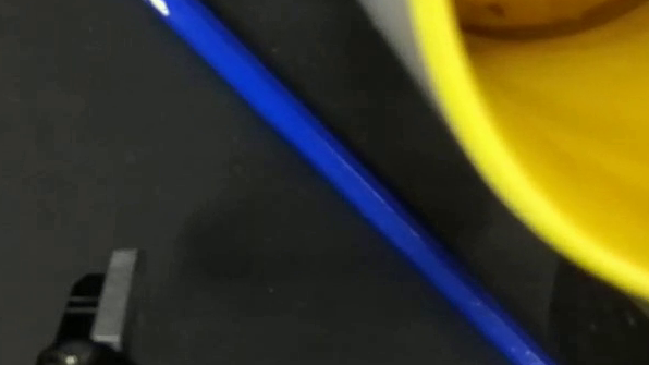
How far is the blue pencil @ (343, 171) from where the picture was taken (cm)? No need to be exact. Number only. 16
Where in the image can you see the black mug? black mug not found
